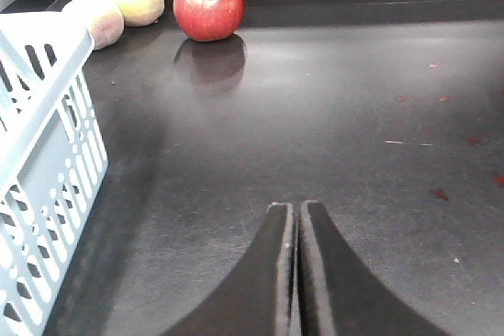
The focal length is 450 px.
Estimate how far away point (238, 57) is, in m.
0.656
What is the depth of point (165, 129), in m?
0.526
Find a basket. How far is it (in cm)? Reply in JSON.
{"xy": [46, 175], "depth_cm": 33.2}
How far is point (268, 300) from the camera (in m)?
0.073
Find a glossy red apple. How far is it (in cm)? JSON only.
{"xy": [208, 6], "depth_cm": 64.5}
